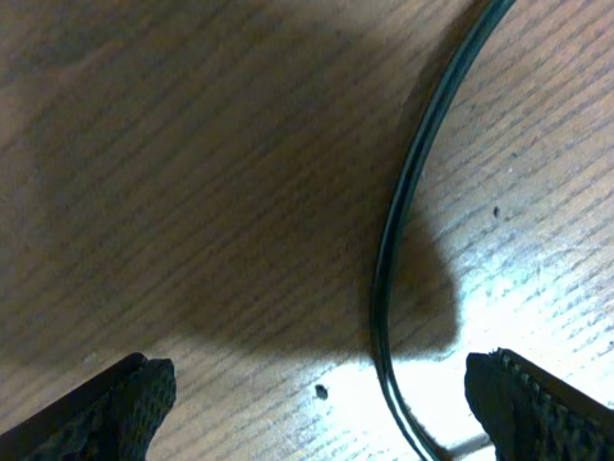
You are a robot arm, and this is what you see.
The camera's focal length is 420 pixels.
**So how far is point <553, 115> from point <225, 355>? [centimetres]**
9.9 cm

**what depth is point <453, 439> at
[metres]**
0.113 m

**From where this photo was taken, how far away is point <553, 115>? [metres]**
0.094 m

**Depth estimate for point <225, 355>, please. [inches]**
4.3 in

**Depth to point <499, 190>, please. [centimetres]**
9.8 cm

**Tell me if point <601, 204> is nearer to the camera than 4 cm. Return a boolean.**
False

